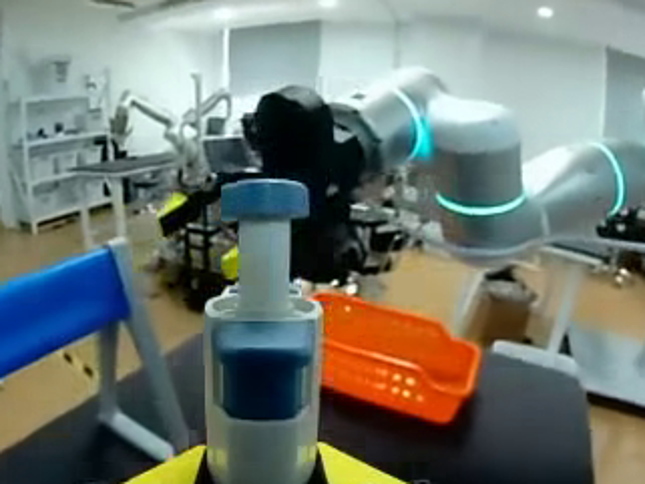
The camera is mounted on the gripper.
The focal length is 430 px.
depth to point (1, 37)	3.211 m
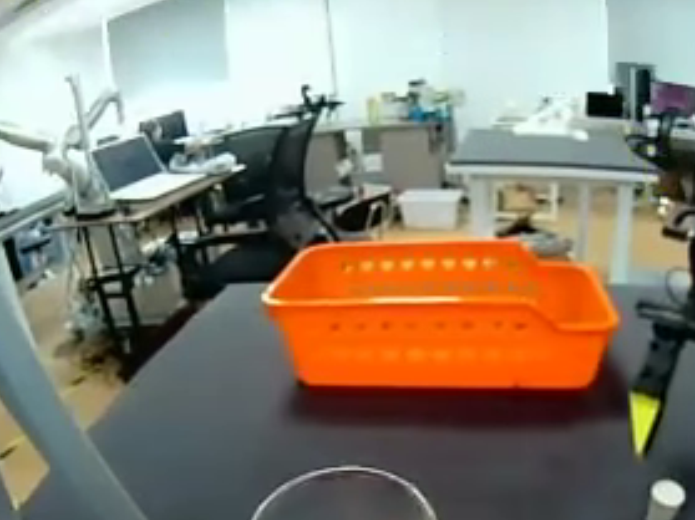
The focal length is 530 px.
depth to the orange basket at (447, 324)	0.403 m
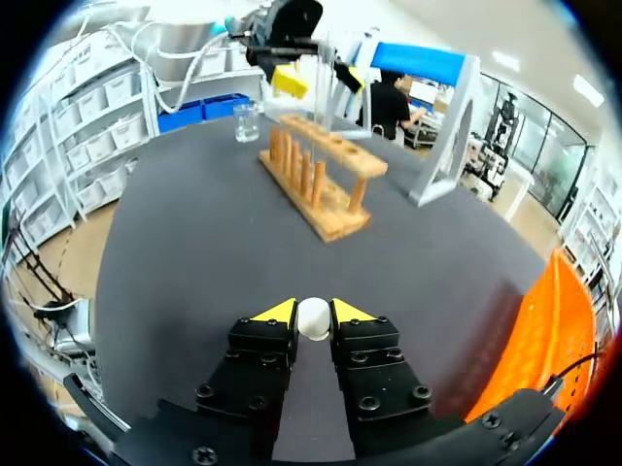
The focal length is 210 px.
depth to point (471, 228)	0.274 m
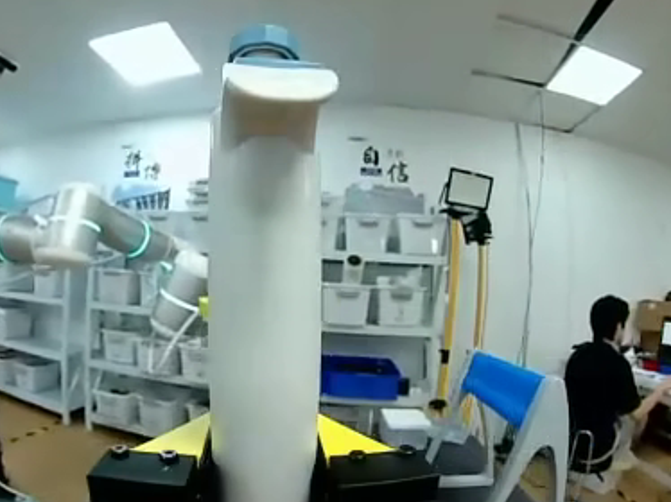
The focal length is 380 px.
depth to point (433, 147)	2.846 m
